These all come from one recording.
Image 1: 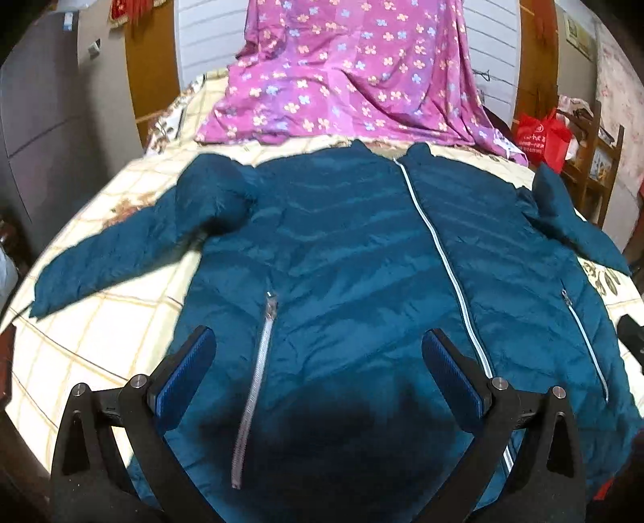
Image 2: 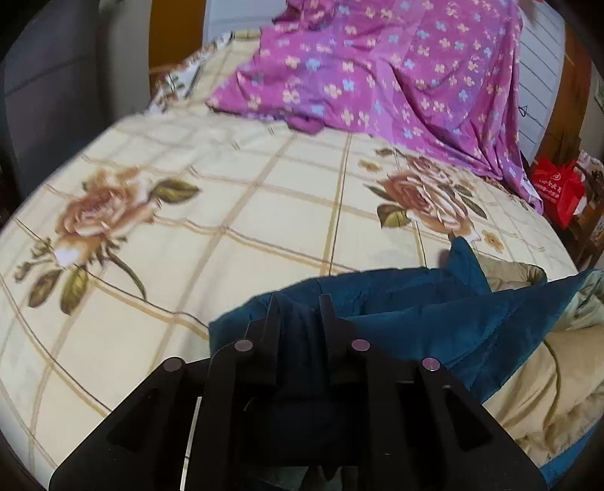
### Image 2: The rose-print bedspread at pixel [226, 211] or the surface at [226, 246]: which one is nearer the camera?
surface at [226, 246]

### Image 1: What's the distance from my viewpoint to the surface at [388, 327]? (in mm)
181

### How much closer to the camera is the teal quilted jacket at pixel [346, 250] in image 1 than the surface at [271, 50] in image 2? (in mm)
192

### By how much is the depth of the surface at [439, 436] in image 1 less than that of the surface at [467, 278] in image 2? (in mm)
75

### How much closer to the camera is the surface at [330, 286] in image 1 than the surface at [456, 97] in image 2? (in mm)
349

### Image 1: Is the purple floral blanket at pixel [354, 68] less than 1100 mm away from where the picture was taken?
yes

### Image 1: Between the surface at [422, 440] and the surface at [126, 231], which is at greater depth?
surface at [126, 231]

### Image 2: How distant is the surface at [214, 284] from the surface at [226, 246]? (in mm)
43

